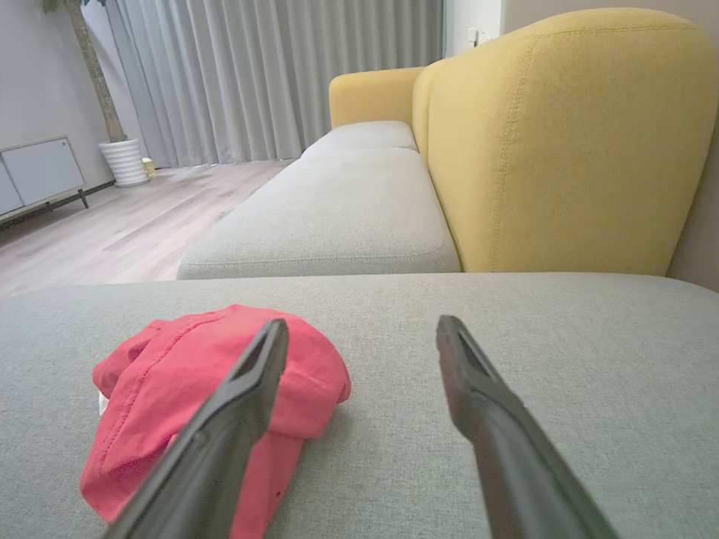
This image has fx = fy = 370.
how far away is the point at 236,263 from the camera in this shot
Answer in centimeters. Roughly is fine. about 71 centimeters
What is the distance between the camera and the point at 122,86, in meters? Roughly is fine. about 3.61 meters
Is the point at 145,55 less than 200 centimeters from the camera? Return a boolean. false
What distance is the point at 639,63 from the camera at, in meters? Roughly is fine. about 0.47 meters
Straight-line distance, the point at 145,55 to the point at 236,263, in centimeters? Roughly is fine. about 398 centimeters
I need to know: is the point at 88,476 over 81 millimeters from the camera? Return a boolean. true
